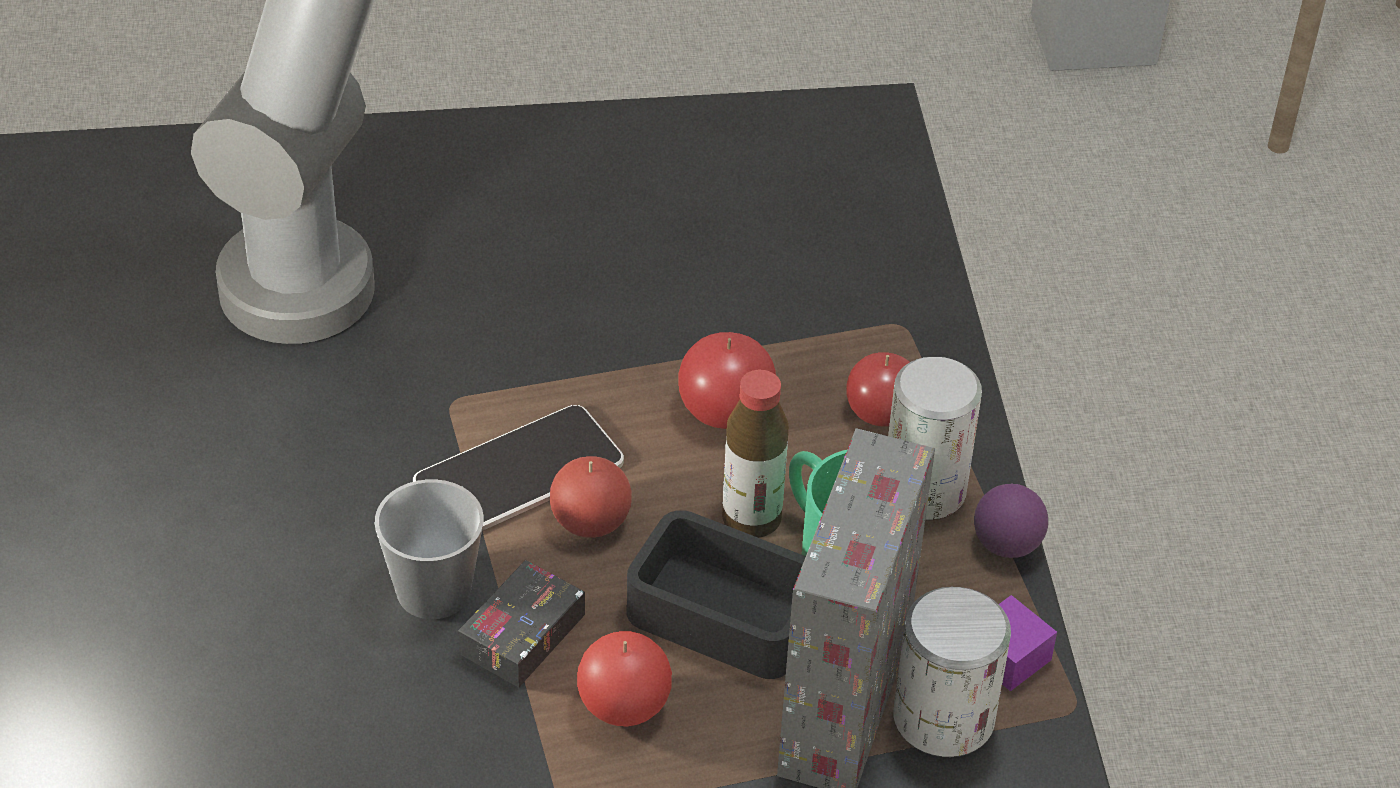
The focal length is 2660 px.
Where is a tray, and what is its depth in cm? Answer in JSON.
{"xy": [715, 592], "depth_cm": 200.9}
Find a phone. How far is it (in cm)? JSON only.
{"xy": [524, 462], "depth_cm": 208.8}
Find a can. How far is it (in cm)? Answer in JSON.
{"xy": [939, 422], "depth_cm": 198.4}
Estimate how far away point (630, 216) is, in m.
2.303
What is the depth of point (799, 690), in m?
1.819
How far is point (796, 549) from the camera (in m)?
2.045
